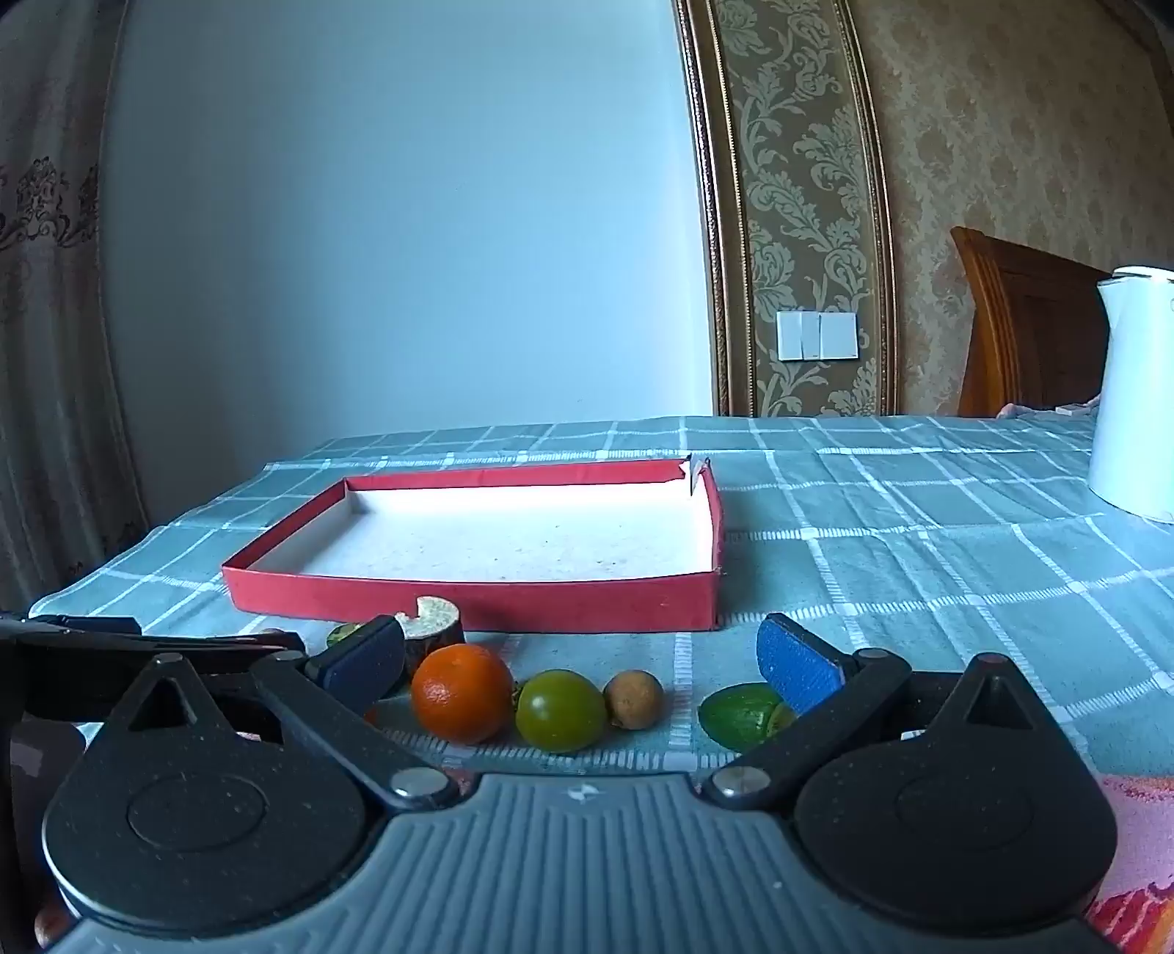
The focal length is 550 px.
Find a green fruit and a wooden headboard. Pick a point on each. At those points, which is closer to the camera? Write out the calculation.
Green fruit: at (560, 707), depth ≈ 19.5 cm
Wooden headboard: at (1021, 359), depth ≈ 89.7 cm
Compare the depths: 19.5 < 89.7
Closer to the camera: green fruit
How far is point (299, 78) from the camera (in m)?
0.75
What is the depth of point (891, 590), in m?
0.29
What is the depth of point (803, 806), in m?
0.05
